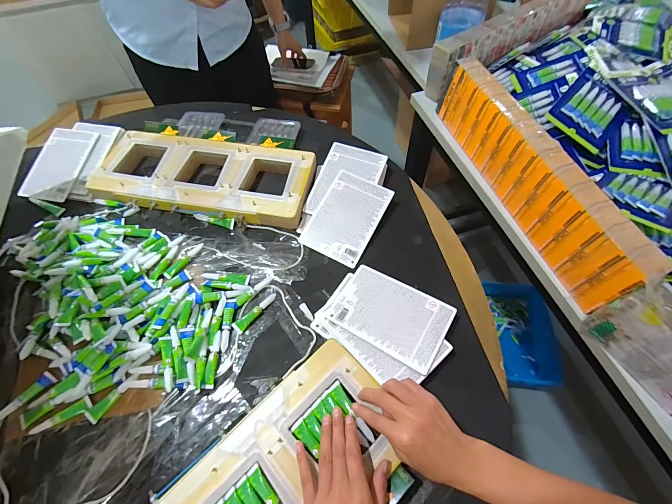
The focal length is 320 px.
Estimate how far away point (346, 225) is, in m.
0.589
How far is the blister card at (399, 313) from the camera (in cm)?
49.4
